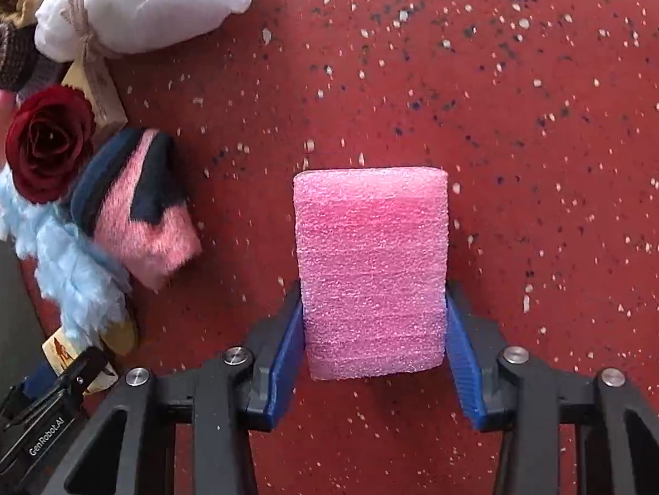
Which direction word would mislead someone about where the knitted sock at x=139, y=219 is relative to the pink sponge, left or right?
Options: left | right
right
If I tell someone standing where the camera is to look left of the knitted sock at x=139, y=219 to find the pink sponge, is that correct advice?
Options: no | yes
no
